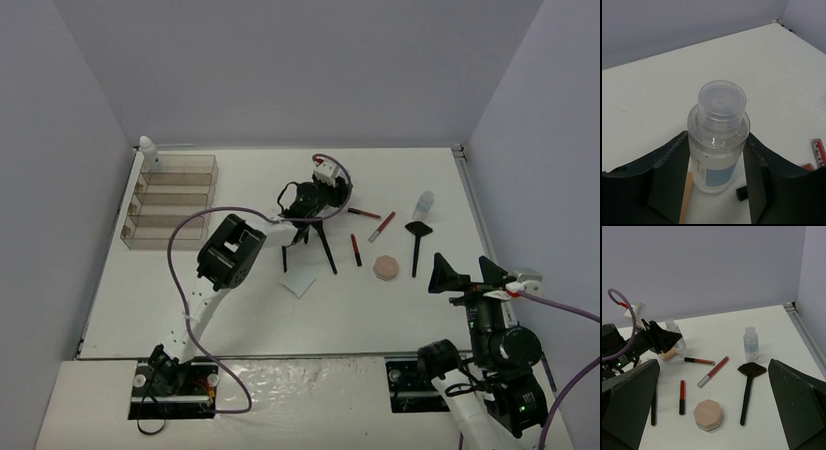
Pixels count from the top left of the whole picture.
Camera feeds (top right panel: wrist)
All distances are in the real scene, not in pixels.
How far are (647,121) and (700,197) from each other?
11.4 cm

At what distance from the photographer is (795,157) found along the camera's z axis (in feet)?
0.75

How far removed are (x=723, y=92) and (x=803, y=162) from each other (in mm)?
188

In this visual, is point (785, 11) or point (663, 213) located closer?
point (663, 213)

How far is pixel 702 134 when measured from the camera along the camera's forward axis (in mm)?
98

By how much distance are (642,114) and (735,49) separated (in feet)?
0.74

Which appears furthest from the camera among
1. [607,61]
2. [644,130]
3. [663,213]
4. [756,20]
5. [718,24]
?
[756,20]

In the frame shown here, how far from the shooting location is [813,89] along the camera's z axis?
322mm

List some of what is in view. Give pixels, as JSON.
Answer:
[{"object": "upright clear bottle", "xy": [717, 156]}, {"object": "wooden stick", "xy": [686, 196]}]

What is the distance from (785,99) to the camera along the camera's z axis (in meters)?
0.29

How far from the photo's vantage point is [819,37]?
1.545ft

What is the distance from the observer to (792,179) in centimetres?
4.3

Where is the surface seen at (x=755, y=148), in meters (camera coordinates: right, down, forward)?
(0.024, 0.021, 0.104)

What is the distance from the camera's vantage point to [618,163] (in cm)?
19.7

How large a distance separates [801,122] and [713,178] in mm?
198

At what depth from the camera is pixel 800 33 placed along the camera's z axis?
507 mm

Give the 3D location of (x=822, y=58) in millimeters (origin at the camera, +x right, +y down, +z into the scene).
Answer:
(244, -119, 396)

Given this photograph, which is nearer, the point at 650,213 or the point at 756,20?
the point at 650,213
